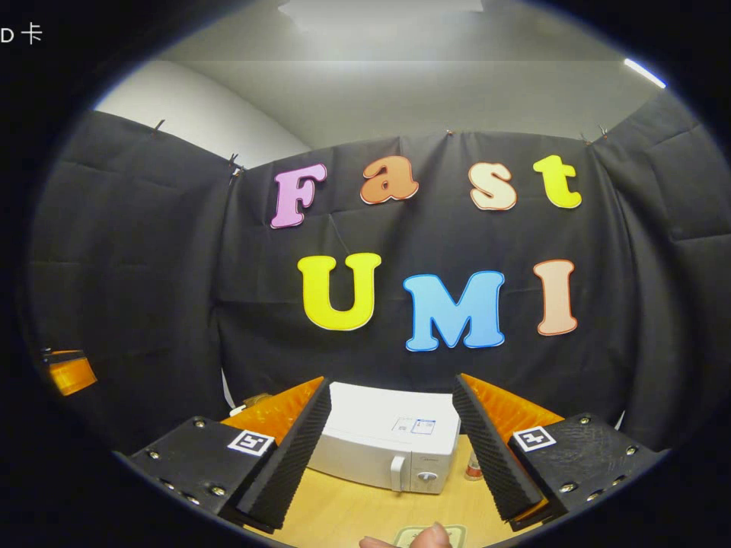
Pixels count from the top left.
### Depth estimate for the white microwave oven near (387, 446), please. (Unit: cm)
Around 34.2 cm

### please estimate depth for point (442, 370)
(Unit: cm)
Around 68.9 cm

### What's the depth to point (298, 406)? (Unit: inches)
Around 4.1 in

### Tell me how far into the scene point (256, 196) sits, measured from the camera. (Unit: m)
Around 1.016 m

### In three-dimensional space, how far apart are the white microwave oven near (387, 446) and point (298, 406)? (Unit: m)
Around 0.376 m

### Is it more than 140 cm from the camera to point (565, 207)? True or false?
False

